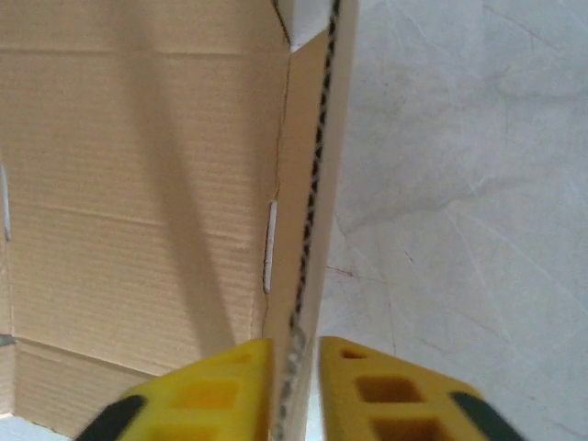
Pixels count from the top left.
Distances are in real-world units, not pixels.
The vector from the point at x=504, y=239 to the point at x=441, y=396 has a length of 3.3 inches.
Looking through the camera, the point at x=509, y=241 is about 4.9 inches away.
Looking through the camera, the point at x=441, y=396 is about 2.4 inches away.
